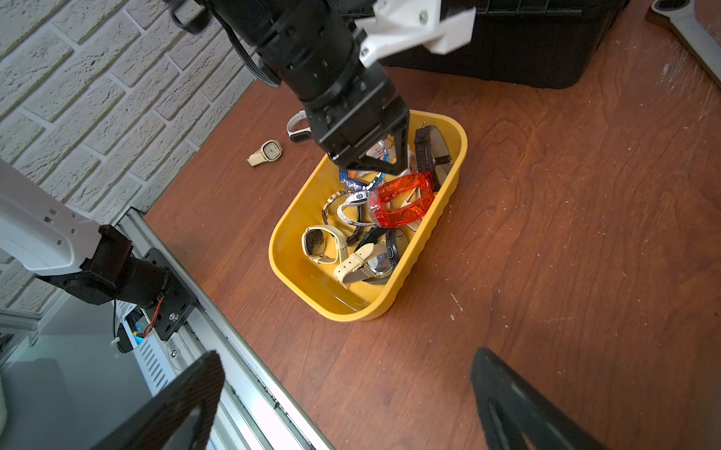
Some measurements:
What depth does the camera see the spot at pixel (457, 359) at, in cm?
23.8 cm
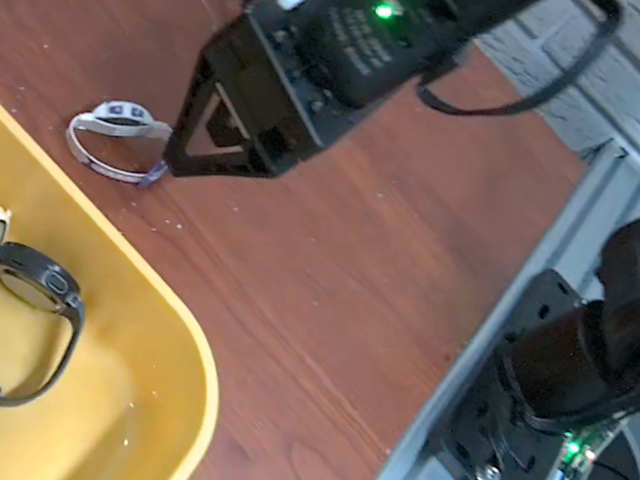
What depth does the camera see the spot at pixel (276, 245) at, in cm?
42.6 cm
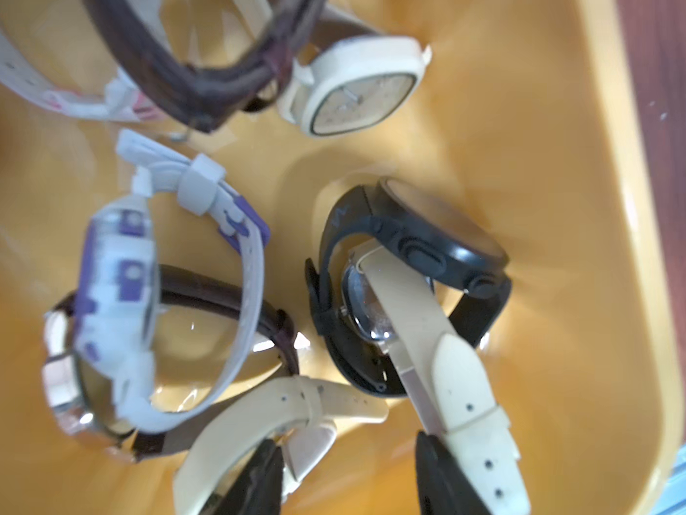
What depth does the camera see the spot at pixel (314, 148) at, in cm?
11.3 cm
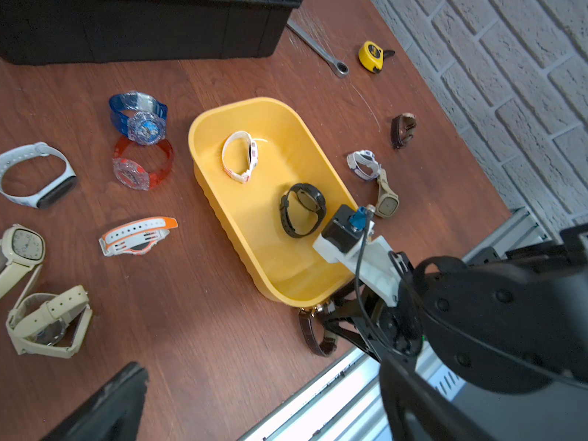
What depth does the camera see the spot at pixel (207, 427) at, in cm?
23.8 cm
